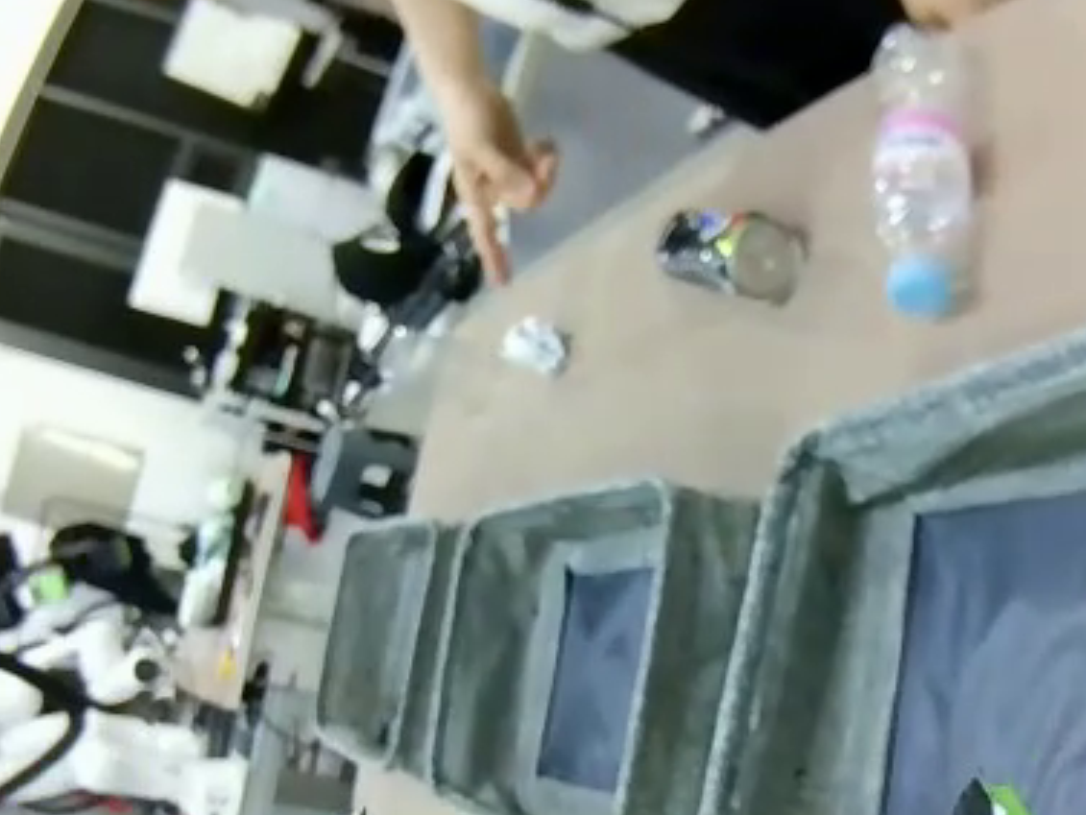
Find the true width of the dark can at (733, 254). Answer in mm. Maybe 49 mm.
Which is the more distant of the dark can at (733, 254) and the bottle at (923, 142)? I'd go with the dark can.
